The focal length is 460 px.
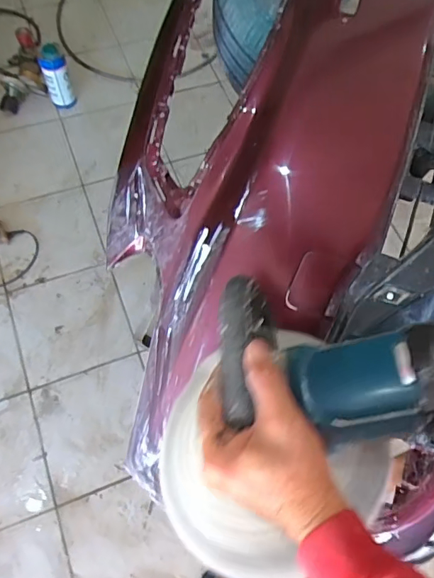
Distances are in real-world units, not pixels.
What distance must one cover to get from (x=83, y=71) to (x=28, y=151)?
1.241 ft

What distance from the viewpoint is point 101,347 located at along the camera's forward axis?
50.22 inches

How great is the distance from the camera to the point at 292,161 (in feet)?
4.184

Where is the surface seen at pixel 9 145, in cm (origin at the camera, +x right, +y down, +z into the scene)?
(-66.1, -45.8, 148.2)

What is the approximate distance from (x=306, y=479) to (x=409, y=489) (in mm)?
367

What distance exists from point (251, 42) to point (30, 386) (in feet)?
3.223

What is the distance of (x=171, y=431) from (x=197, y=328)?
0.128m

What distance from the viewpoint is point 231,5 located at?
2.230 feet

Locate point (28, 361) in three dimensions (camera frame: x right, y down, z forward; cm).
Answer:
(-50.5, 19.5, 124.6)

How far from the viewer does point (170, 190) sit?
2.079 ft

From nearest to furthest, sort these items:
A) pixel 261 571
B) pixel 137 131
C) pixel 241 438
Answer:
1. pixel 241 438
2. pixel 261 571
3. pixel 137 131

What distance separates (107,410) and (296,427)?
957 millimetres

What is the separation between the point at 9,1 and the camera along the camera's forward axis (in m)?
1.812

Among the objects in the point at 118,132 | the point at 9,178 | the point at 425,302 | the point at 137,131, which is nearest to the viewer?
the point at 425,302

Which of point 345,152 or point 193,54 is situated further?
point 193,54

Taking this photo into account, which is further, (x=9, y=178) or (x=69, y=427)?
(x=9, y=178)

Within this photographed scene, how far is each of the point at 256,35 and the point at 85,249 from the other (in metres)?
0.908

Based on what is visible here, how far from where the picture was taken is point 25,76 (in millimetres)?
1517

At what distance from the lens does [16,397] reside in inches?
47.47

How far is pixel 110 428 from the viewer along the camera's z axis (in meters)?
1.173

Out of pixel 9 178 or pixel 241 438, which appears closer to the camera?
pixel 241 438

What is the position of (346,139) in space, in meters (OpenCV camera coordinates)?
(0.364, -0.420, 1.309)

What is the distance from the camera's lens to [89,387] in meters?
1.225
